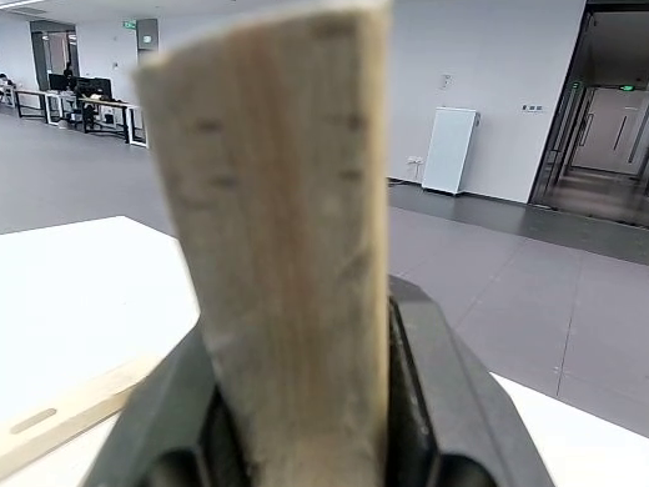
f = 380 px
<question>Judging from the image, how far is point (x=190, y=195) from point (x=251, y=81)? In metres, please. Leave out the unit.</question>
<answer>0.017</answer>
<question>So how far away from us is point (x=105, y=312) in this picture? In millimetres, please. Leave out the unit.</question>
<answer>434</answer>
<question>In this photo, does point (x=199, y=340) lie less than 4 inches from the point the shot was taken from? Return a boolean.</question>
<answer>True</answer>
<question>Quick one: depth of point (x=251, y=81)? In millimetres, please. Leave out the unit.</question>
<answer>47</answer>
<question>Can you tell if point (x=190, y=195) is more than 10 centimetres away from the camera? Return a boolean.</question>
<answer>False</answer>
